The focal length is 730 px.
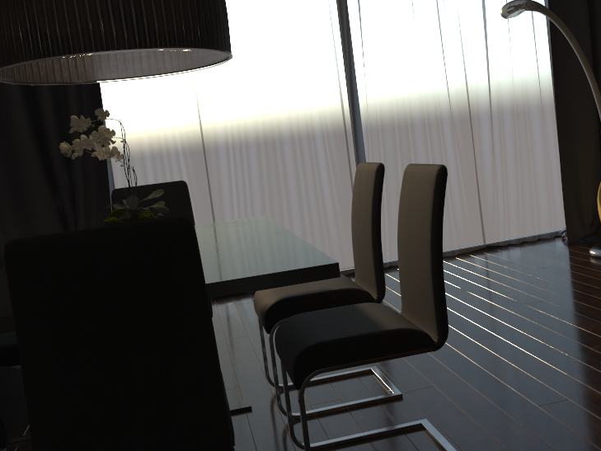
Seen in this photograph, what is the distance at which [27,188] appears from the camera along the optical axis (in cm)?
487

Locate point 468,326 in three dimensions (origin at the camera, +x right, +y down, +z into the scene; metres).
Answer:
(0.90, 0.54, 3.87)

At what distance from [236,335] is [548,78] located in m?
3.54

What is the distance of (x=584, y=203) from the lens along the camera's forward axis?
578cm

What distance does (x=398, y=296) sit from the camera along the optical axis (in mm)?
4782

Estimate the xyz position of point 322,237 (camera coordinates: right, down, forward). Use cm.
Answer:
(17, 9, 559)

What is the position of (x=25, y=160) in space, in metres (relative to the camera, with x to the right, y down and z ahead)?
(-1.77, -0.43, 4.84)

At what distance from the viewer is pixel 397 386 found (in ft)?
10.3

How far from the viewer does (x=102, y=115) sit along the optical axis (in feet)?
7.46

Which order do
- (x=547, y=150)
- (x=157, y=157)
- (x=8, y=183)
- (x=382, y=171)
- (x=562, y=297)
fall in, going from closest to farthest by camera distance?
(x=382, y=171), (x=562, y=297), (x=8, y=183), (x=157, y=157), (x=547, y=150)

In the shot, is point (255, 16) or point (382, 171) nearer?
point (382, 171)

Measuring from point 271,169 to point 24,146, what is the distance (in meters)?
1.70

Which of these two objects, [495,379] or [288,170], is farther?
[288,170]

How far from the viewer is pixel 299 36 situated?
546 cm

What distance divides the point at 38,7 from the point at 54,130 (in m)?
2.87

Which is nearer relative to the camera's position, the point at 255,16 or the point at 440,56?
the point at 255,16

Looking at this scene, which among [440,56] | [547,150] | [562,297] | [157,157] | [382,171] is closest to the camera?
[382,171]

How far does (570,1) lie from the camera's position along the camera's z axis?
222 inches

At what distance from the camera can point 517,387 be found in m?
2.90

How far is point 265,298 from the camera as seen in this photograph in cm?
301

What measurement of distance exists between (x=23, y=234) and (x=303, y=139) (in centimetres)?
206

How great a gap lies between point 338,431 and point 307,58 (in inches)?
134

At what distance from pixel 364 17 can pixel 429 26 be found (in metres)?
0.57
